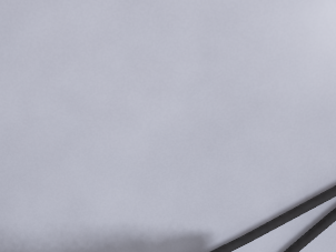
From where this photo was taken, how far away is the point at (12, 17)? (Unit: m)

Its depth is about 0.115 meters.

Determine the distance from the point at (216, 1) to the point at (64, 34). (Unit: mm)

Close to 48 millimeters.

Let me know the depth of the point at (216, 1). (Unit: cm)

I'd say 12.5 centimeters.

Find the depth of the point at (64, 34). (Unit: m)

Roughly 0.119 meters from the viewpoint.

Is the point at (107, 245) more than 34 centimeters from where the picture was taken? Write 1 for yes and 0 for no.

0

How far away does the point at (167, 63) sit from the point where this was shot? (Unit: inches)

Depth: 5.0 inches.

